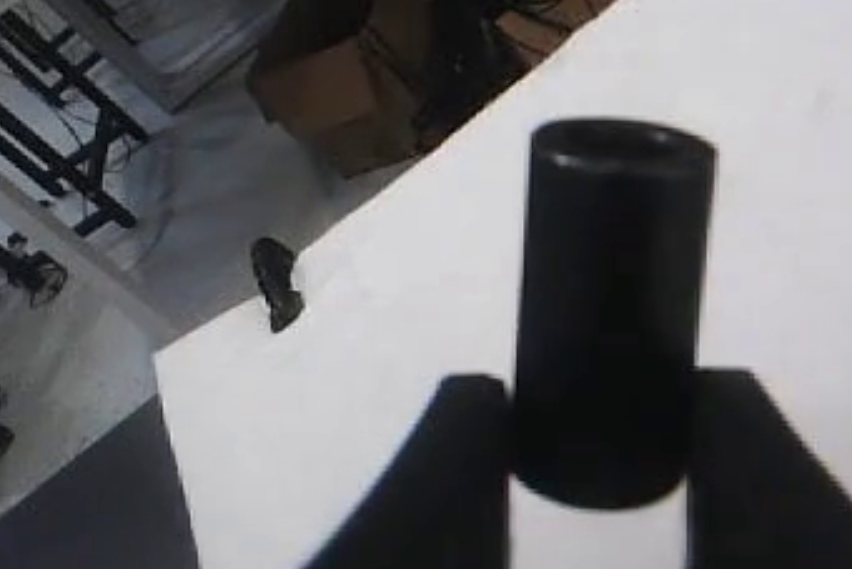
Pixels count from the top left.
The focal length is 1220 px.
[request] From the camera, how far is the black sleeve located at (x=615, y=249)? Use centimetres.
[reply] 10.8 cm
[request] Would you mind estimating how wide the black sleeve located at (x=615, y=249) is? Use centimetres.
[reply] 1.6 cm
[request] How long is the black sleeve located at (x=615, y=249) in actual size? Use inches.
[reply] 1.4 in
